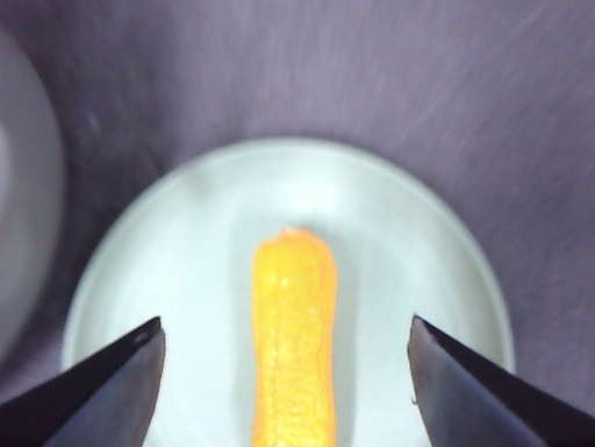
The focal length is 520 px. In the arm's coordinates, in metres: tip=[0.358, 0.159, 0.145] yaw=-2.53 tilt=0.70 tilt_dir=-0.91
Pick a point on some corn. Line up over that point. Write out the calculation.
Corn: at (294, 347)
Spot straight below the gripper: (293, 360)
Error right in the picture ≈ 0.000 m
Error up in the picture ≈ 0.006 m
Picture right, in the arm's axes = (cos(yaw), sin(yaw)) = (cos(-2.53), sin(-2.53)) = (-0.819, -0.574)
Picture up, in the arm's axes = (-sin(yaw), cos(yaw)) = (0.574, -0.819)
Move = error right * picture right + error up * picture up = 0.000 * (-0.819, -0.574) + 0.006 * (0.574, -0.819) = (0.003, -0.005) m
New position = tip + move = (0.358, 0.159) + (0.003, -0.005) = (0.361, 0.154) m
Length of the move = sqrt(0.003^2 + (-0.005)^2) = 0.006 m
Lined up already (within 0.02 m)? 0.006 < 0.02, so yes
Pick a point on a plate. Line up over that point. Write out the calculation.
Plate: at (431, 242)
Spot straight below the gripper: (293, 360)
Error right in the picture ≈ 0.066 m
Error up in the picture ≈ 0.058 m
Picture right, in the arm's axes = (cos(yaw), sin(yaw)) = (cos(-2.53), sin(-2.53)) = (-0.819, -0.574)
Picture up, in the arm's axes = (-sin(yaw), cos(yaw)) = (0.574, -0.819)
Move = error right * picture right + error up * picture up = 0.066 * (-0.819, -0.574) + 0.058 * (0.574, -0.819) = (-0.021, -0.085) m
New position = tip + move = (0.358, 0.159) + (-0.021, -0.085) = (0.337, 0.074) m
Length of the move = sqrt((-0.021)^2 + (-0.085)^2) = 0.088 m
Lined up already (within 0.02 m)? 0.088 >= 0.02, so no
